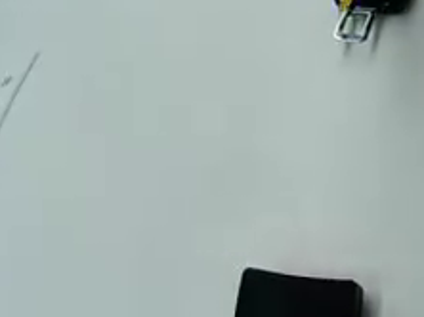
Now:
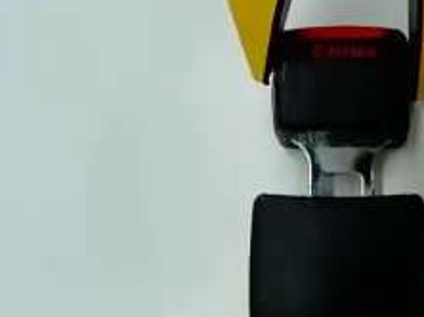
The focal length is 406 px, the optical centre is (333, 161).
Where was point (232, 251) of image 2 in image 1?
[228, 296]
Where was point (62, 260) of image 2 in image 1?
[106, 290]
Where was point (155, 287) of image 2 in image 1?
[172, 316]
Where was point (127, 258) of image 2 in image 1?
[154, 294]
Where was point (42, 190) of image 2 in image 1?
[94, 235]
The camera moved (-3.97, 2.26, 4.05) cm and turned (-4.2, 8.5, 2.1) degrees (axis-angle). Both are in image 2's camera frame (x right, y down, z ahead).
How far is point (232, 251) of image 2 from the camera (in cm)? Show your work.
Match in image 1: (228, 296)
Lens distortion: too large to triangulate
Depth: about 13.9 cm
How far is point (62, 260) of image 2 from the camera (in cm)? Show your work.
Match in image 1: (106, 290)
Lens distortion: too large to triangulate
Depth: about 13.8 cm
